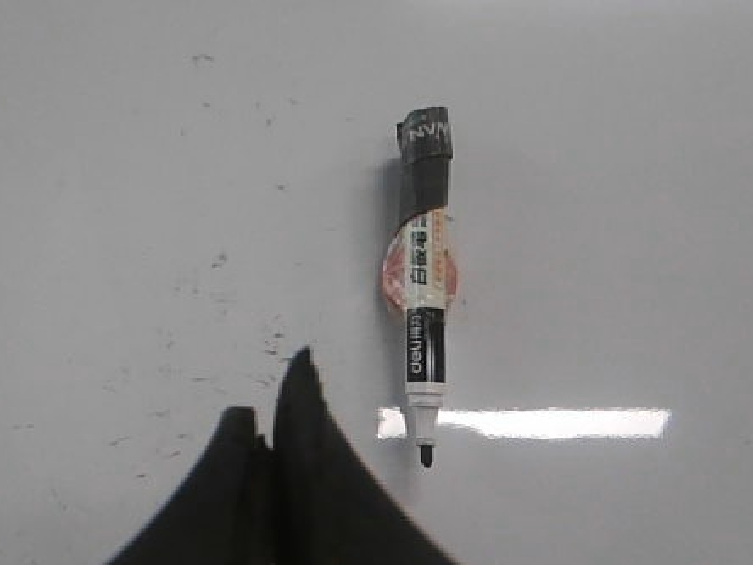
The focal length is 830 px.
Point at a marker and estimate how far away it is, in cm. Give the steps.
Location: (419, 268)
Edge pixels: (420, 109), (420, 462)
Size in the image = 462 - 109 = 353 px
Real size ≈ 13.6 cm
Depth = focal length * real size / size in the image = 830 * 13.6 / 353 = 32.0 cm
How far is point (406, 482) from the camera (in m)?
0.325
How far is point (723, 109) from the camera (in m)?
0.350
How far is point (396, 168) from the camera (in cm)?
35.2
